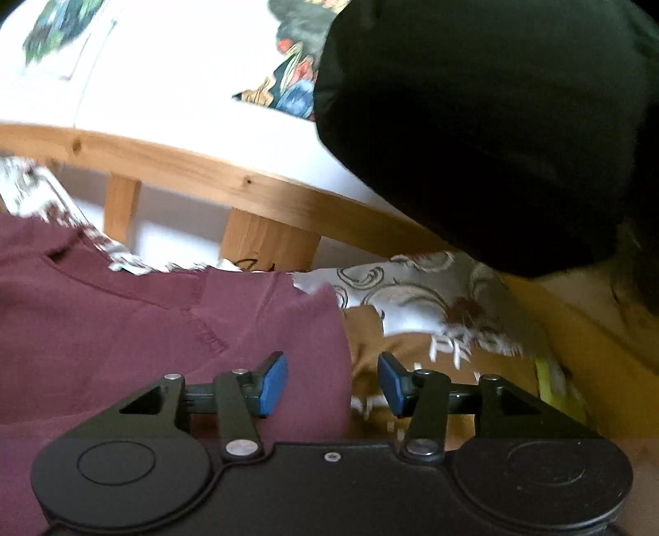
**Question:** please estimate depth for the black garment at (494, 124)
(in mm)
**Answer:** 109

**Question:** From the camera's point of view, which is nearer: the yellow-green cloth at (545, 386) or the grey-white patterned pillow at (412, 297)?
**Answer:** yellow-green cloth

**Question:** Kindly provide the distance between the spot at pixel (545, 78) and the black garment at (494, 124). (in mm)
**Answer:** 35

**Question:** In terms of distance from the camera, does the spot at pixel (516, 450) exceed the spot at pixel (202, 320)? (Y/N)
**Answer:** N

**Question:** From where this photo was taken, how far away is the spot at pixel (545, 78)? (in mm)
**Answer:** 85

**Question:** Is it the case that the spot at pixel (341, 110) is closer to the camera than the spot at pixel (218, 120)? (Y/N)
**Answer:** Y

